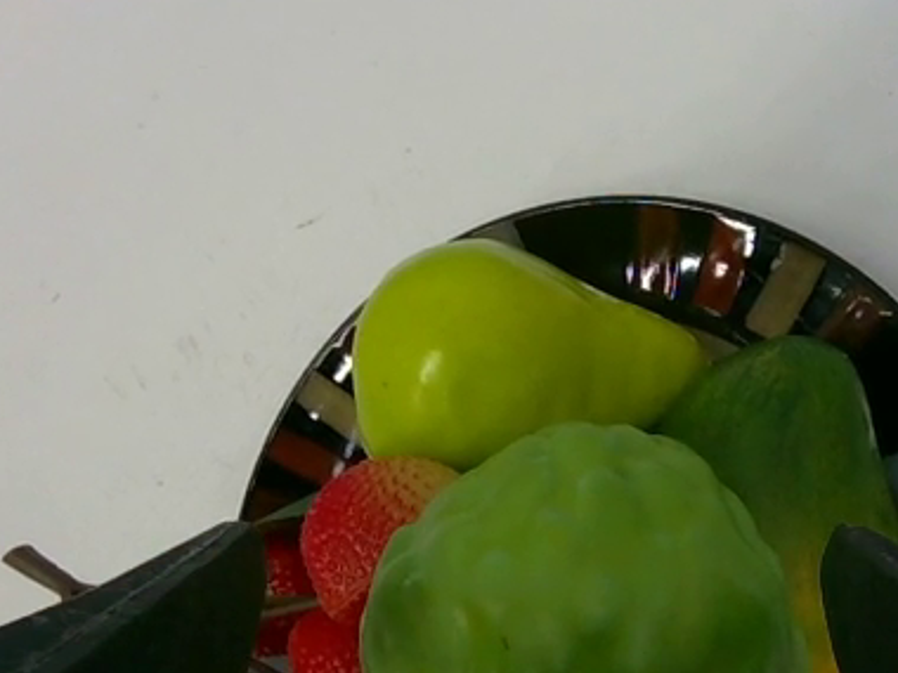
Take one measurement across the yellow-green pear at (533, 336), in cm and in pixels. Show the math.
Real span: about 7.4 cm
Endpoints: (353, 381), (644, 309)
Span in the image = sqrt((644 - 353)^2 + (381 - 309)^2) = 300 px
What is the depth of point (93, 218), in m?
0.378
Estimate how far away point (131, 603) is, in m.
0.107
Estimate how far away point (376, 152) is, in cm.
33.4
